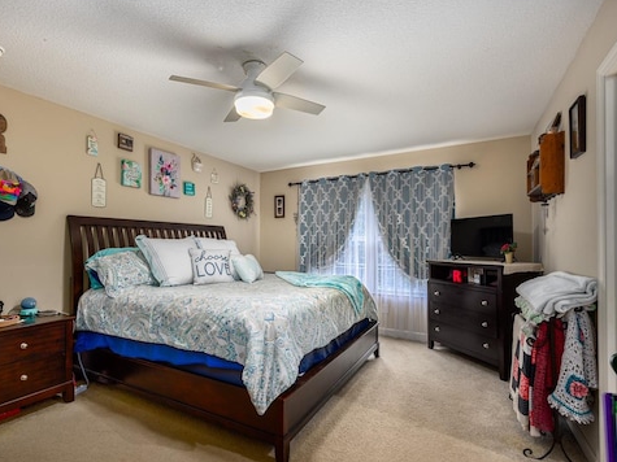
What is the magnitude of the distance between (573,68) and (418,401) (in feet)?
8.43

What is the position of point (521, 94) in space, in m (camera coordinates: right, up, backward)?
(1.73, 1.12, -2.80)

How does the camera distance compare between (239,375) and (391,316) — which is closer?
(239,375)

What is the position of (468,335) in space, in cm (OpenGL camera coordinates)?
(161, -107, -335)

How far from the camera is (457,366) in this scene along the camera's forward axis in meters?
3.28

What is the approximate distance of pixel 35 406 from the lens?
2178 mm

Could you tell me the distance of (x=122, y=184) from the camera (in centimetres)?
324

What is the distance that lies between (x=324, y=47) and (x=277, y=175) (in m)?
3.26

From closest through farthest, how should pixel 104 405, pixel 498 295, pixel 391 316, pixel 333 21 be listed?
pixel 333 21
pixel 104 405
pixel 498 295
pixel 391 316

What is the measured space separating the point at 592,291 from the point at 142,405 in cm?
297

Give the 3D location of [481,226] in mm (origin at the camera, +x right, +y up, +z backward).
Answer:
(1866, 41, -3650)

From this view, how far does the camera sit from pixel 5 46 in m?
1.91

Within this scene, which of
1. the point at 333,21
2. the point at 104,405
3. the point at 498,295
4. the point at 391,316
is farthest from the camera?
the point at 391,316

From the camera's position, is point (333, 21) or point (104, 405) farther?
point (104, 405)

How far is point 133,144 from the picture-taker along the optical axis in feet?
10.9

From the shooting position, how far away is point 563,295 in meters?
1.84

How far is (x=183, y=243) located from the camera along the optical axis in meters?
3.13

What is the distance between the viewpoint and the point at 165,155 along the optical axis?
3.68 meters

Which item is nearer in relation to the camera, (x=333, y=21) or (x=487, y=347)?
(x=333, y=21)

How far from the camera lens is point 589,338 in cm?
178

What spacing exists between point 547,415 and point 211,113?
3.37 m

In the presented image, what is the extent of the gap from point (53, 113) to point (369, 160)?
364 cm

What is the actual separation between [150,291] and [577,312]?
2.77 meters
